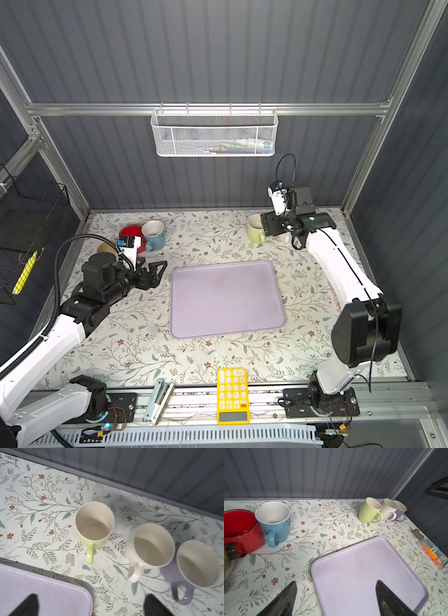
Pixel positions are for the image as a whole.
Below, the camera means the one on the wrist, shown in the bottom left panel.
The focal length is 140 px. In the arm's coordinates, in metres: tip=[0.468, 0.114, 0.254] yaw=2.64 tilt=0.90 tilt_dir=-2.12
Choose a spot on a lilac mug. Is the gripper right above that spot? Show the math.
Lilac mug: pixel (198, 562)
Where the gripper would land: (85, 593)
Offset right in the picture ~ 0.248 m
Offset up in the picture ~ 0.055 m
Picture right, in the arm's axes = (cos(yaw), sin(yaw)) = (cos(2.64), sin(2.64)) = (-0.877, 0.481)
Picture up, in the arm's axes = (-sin(yaw), cos(yaw)) = (-0.481, -0.877)
Move = offset right * picture right + offset up * picture up = 0.248 * (-0.877, 0.481) + 0.055 * (-0.481, -0.877) = (-0.244, 0.071) m
Goal = tip + move = (0.468, 0.114) + (-0.244, 0.071) = (0.224, 0.185) m
Distance to move = sqrt((-0.244)**2 + 0.071**2) = 0.254 m
Lined up (within 0.02 m)? 0.254 >= 0.02, so no
